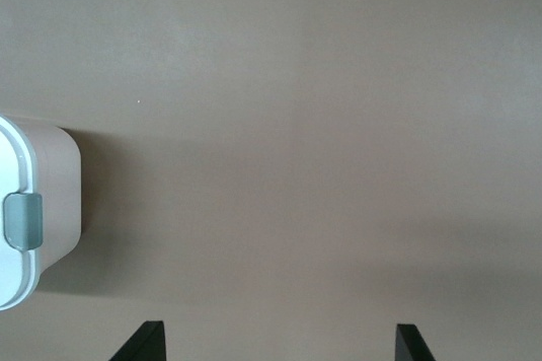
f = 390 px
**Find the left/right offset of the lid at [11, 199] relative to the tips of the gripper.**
31.0 cm left.

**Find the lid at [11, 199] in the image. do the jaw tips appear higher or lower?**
Lower.

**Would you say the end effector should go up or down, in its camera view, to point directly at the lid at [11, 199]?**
Up.

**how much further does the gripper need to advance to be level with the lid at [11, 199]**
26.3 cm.

